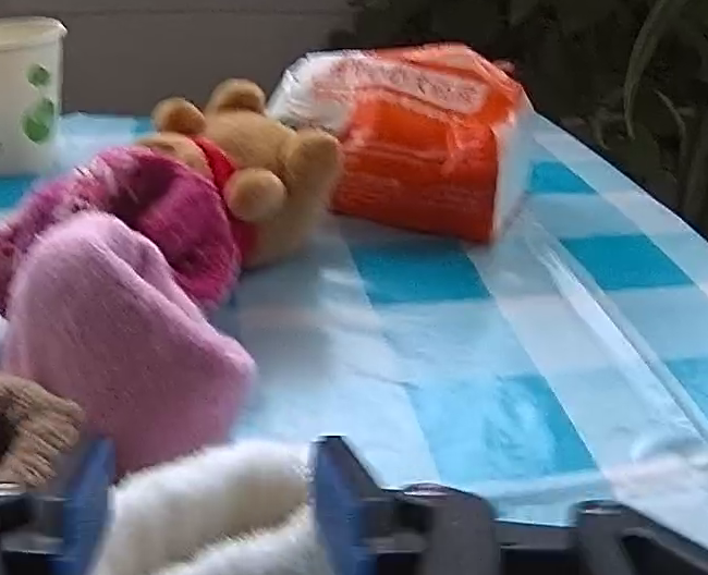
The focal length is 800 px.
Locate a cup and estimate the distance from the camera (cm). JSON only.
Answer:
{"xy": [8, 93], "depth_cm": 39.9}

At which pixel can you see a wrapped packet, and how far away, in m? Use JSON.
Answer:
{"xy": [430, 136], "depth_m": 0.369}

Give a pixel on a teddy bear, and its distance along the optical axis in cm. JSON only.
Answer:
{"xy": [256, 169], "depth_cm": 30.4}

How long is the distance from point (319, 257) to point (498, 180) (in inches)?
3.47

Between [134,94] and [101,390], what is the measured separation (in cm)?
83.7

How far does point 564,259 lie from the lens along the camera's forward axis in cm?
37.5

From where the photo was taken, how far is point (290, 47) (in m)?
0.955

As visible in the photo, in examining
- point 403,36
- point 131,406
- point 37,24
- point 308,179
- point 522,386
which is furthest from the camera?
point 403,36

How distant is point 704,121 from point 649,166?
0.252ft

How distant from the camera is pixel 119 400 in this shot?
0.193 metres

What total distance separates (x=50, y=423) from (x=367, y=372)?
0.451 ft

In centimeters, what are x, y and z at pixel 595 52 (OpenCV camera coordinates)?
(23.2, -21.4, 71.6)

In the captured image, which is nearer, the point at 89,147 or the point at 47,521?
the point at 47,521

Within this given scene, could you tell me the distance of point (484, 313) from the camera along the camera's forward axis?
329 mm

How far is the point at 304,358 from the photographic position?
0.955 ft

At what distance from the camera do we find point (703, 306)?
0.342m

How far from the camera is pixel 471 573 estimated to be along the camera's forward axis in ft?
0.258

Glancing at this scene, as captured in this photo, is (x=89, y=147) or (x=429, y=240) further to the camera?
(x=89, y=147)

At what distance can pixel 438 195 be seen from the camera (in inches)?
14.57

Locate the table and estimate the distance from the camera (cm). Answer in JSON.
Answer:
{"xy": [637, 332], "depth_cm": 31.9}

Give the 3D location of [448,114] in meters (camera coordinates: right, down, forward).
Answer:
(0.045, -0.080, 0.372)
